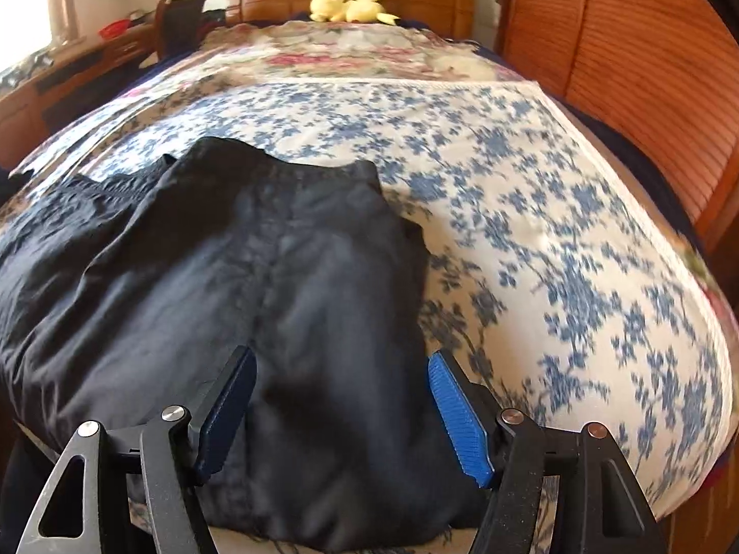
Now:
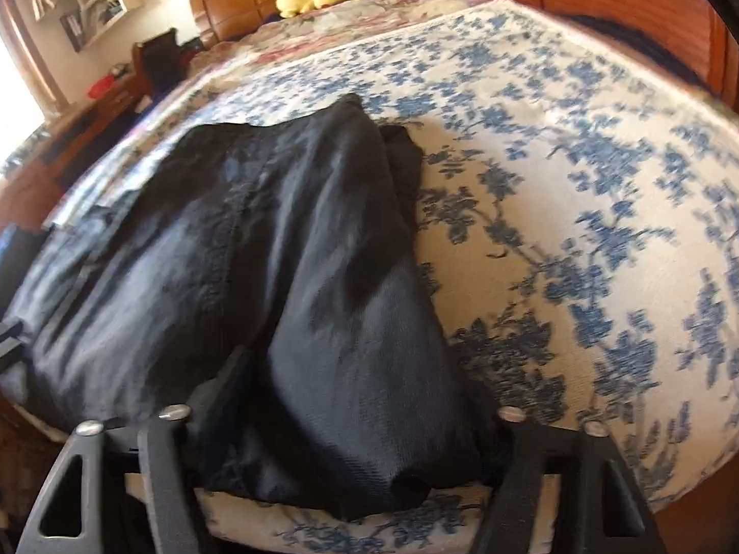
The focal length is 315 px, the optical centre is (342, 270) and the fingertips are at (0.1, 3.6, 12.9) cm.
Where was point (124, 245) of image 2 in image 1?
[132, 264]
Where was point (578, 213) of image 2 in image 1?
[542, 355]
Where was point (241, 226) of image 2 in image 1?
[262, 290]
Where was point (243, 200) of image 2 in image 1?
[266, 264]
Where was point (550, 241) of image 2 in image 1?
[514, 377]
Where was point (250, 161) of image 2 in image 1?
[267, 208]
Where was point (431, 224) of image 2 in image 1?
[426, 340]
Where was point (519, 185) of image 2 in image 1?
[502, 315]
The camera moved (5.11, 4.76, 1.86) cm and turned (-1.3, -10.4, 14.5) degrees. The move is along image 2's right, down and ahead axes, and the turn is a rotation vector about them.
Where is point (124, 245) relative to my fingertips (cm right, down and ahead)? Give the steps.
Match in image 1: (132, 264)
Lens distortion: too large to triangulate
Estimated depth ≈ 20.4 cm
Right of the camera ≈ -17.1 cm
Down from the camera ≈ -2.0 cm
Offset = (right, down, depth) - fingertips = (-17.1, -2.0, 20.4) - (0.1, 3.6, 12.9) = (-17.2, -5.6, 7.5) cm
Between the fingers? no
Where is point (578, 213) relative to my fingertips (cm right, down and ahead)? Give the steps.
Match in image 1: (542, 355)
Lens distortion: too large to triangulate
Estimated depth ≈ 13.9 cm
Right of the camera ≈ 13.4 cm
Down from the camera ≈ -3.2 cm
Offset = (right, down, depth) - fingertips = (13.4, -3.2, 13.9) - (0.1, 3.6, 12.9) = (13.3, -6.8, 1.0) cm
Between the fingers? no
